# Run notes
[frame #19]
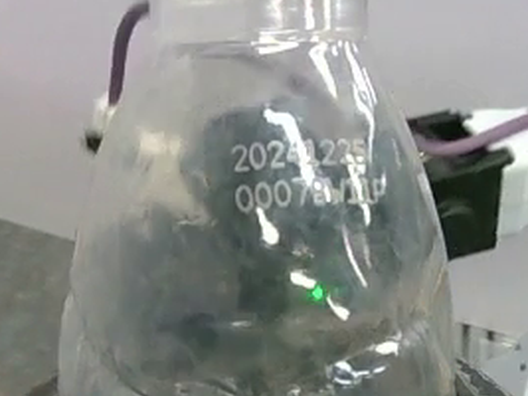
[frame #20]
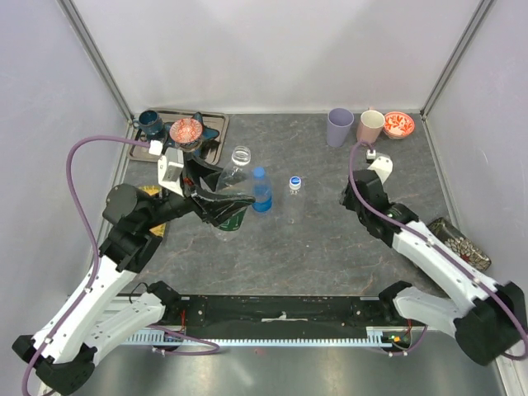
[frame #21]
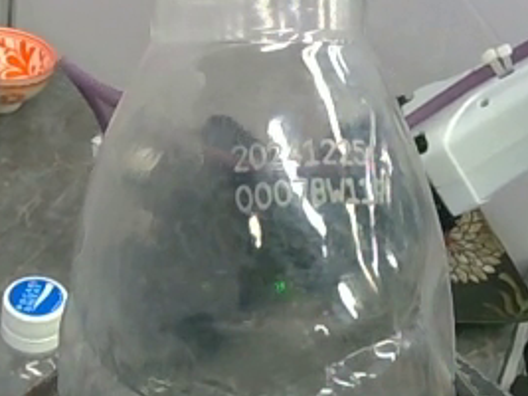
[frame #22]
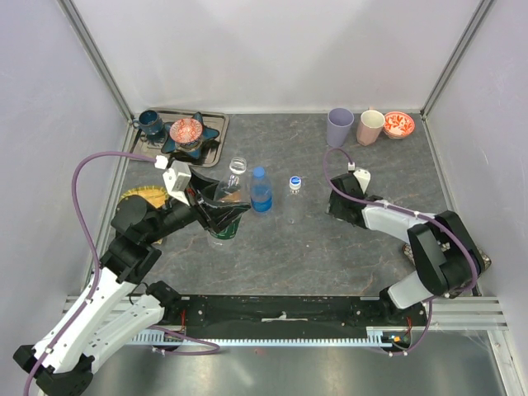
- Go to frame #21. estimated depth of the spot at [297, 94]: 0.089 m
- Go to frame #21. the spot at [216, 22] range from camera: 0.091 m
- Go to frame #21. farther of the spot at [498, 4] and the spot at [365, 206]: the spot at [498, 4]
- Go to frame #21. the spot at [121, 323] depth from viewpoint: 0.089 m
